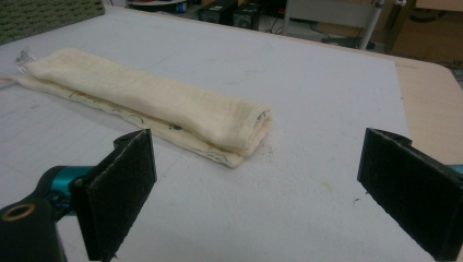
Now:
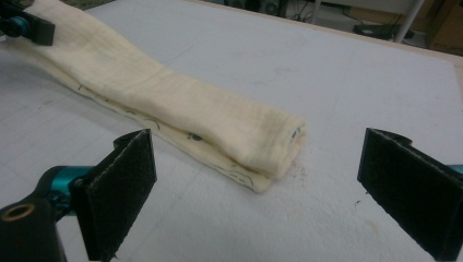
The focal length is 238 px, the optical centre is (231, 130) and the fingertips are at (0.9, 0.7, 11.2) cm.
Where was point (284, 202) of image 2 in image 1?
[254, 174]
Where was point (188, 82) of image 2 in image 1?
[168, 83]
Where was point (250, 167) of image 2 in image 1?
[224, 147]
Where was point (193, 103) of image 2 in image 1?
[173, 98]
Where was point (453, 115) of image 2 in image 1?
[394, 101]
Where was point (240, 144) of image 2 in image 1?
[215, 129]
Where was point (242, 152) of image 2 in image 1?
[216, 134]
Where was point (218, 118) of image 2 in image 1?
[196, 110]
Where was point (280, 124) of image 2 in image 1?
[247, 111]
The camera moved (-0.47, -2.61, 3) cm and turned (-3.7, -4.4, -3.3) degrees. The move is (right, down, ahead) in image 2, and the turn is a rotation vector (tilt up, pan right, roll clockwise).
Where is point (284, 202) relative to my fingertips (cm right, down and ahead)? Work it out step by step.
Match in image 1: (254, 174)
Lens distortion: small
With the camera's turn undone = (254, 174) rotated by (3.7, 4.4, 3.3) degrees = (270, 160)
Shift in y = 160 - 202 = -42 px
Pixels from centre = 160 - 130 = 30 px
Depth = (focal length * move down - pixels from centre * move ahead) / shift = (238 * (-2.61) - 30 * 3) / (-42) = (-621.18 - 90) / (-42) = -711.18 / (-42) = 16.9 cm
Right of the camera = (x - centre x) * depth / focal length = (284 - 231) * 16.9 / 238 = 3.8 cm
Down from the camera = (y - centre y) * depth / focal length = (202 - 130) * 16.9 / 238 = 5.1 cm
From the fingertips = (right, down, depth) - fingertips = (3.8, 5.1, 16.9) - (0.9, 0.7, 11.2) = (2.9, 4.4, 5.7) cm
Would the fingertips close on that exact spot? no
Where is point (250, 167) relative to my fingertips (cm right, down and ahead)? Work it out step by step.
Match in image 1: (224, 147)
Lens distortion: small
With the camera's turn undone = (224, 147) rotated by (3.7, 4.4, 3.3) degrees = (242, 132)
Shift in y = 132 - 167 = -35 px
Pixels from centre = 132 - 130 = 2 px
Depth = (focal length * move down - pixels from centre * move ahead) / shift = (238 * (-2.61) - 2 * 3) / (-35) = (-621.18 - 6) / (-35) = -627.18 / (-35) = 17.9 cm
Right of the camera = (x - centre x) * depth / focal length = (250 - 231) * 17.9 / 238 = 1.4 cm
Down from the camera = (y - centre y) * depth / focal length = (167 - 130) * 17.9 / 238 = 2.8 cm
From the fingertips = (right, down, depth) - fingertips = (1.4, 2.8, 17.9) - (0.9, 0.7, 11.2) = (0.5, 2.1, 6.7) cm
Would the fingertips close on that exact spot? no
